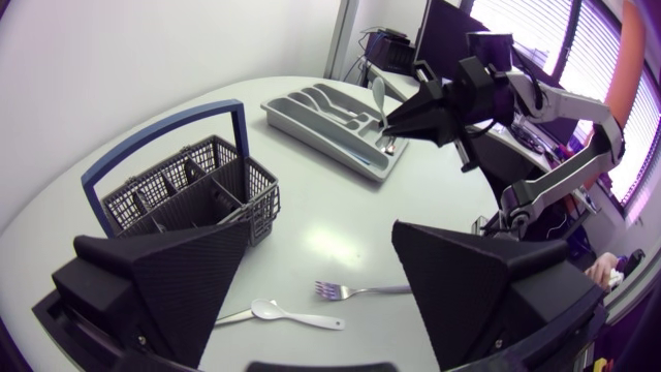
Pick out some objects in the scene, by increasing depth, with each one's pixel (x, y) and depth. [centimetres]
- white knife: [247, 314]; 26.1 cm
- white plastic spoon: [264, 309]; 26.6 cm
- gray cutlery basket: [212, 181]; 29.2 cm
- silver fork: [333, 291]; 31.2 cm
- gray cutlery tray: [331, 121]; 58.4 cm
- black computer monitor: [441, 42]; 103.1 cm

